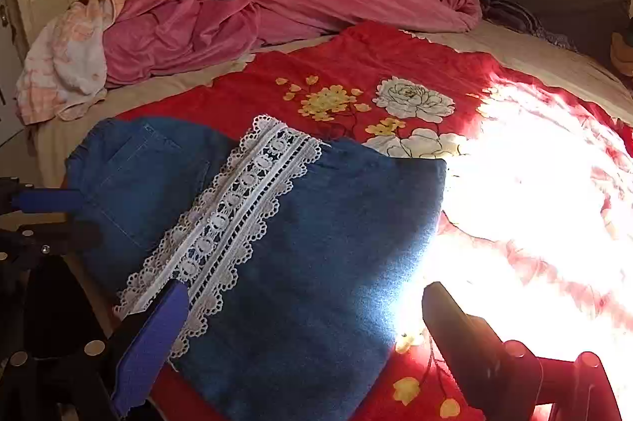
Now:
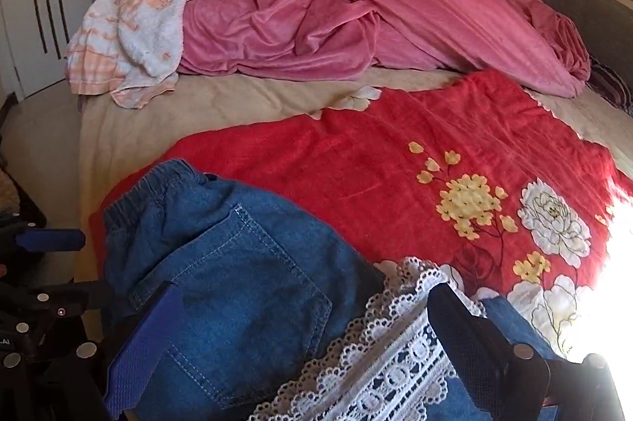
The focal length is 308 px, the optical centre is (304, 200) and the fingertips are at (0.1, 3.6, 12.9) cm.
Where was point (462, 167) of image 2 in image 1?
[321, 84]
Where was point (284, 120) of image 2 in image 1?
[185, 92]
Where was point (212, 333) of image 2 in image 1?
[136, 204]
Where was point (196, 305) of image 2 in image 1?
[125, 187]
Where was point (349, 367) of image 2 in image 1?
[218, 186]
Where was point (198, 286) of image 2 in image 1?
[126, 177]
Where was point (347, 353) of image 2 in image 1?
[217, 179]
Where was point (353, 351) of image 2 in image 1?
[220, 177]
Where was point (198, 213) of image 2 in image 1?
[123, 135]
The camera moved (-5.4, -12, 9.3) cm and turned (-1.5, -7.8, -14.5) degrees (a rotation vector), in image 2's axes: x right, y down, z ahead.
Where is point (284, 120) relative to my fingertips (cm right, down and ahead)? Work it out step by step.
Match in image 1: (185, 92)
Lens distortion: too large to triangulate
Estimated depth: about 35.2 cm
Right of the camera: about -2.4 cm
Down from the camera: about -9.4 cm
Offset = (right, down, depth) - fingertips = (-2.4, -9.4, 35.2) - (0.1, 3.6, 12.9) = (-2.5, -13.0, 22.3) cm
Between the fingers? no
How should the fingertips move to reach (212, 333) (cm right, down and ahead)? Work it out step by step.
Match in image 1: (136, 204)
Lens distortion: too large to triangulate
Estimated depth: about 17.2 cm
Right of the camera: about -5.7 cm
Down from the camera: about 8.3 cm
Offset = (right, down, depth) - fingertips = (-5.7, 8.3, 17.2) - (0.1, 3.6, 12.9) = (-5.8, 4.7, 4.3) cm
Between the fingers? no
